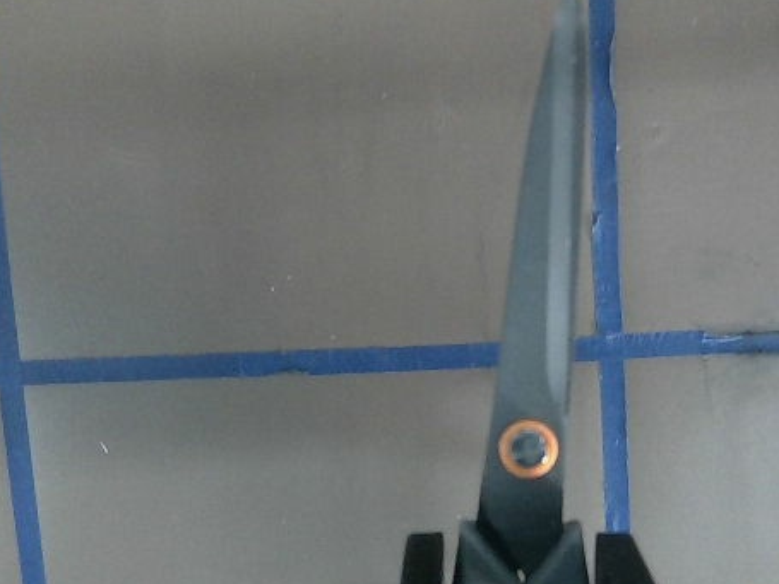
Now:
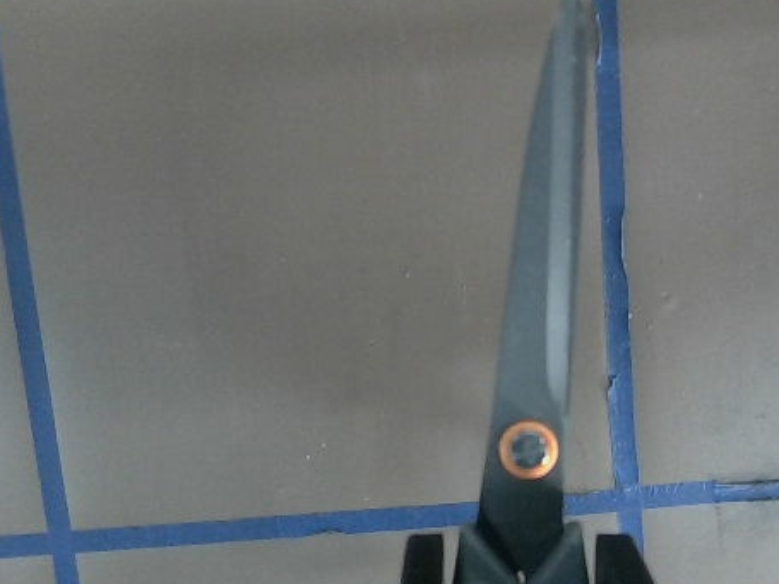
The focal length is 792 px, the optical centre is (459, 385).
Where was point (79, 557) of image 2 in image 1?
[27, 389]
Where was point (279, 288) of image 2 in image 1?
[249, 108]
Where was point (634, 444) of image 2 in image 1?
[618, 288]
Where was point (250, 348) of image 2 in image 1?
[216, 171]
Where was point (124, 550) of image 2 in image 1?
[74, 384]
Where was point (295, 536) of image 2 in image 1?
[255, 375]
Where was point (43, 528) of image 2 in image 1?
out of view
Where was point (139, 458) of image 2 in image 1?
[95, 285]
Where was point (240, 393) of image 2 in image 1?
[203, 218]
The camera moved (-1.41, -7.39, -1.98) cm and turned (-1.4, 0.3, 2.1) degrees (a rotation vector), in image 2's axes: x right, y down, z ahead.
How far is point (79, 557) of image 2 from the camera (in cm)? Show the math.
Match in image 1: (27, 389)
Lens distortion: small
With the camera's turn undone = (27, 389) rotated by (1.4, -0.3, -2.1) degrees = (22, 386)
Disparity in y = 386 − 557 = -171 px
Pixels from centre = 386 − 385 = 1 px
Depth = (focal length × move down − pixels from centre × move ahead) / disparity = (792 × (-7.39) − 1 × (-1.98)) / (-171) = (-5852.88 − (-1.98)) / (-171) = -5850.9 / (-171) = 34.2 cm
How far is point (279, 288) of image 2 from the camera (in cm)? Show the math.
Match in image 1: (249, 108)
Lens distortion: small
With the camera's turn undone = (249, 108) rotated by (1.4, -0.3, -2.1) degrees = (232, 94)
Disparity in y = 94 − 288 = -194 px
Pixels from centre = 94 − 385 = -291 px
Depth = (focal length × move down − pixels from centre × move ahead) / disparity = (792 × (-7.39) − (-291) × (-1.98)) / (-194) = (-5852.88 − 576.18) / (-194) = -6429.06 / (-194) = 33.1 cm
